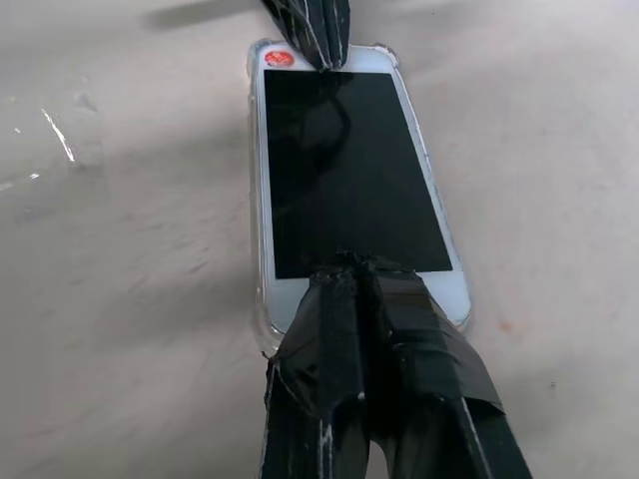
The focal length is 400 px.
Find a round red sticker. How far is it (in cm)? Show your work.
Location: (276, 59)
Opposite edges: (265, 58), (293, 58)
Apparent size = 293 − 265 = 28 px
Real size ≈ 1.1 cm
Depth = focal length × real size ÷ apparent size = 400 × 1.1 ÷ 28 = 15.7 cm
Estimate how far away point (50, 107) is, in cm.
13.2
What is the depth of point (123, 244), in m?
0.11
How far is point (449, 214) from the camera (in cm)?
12.5
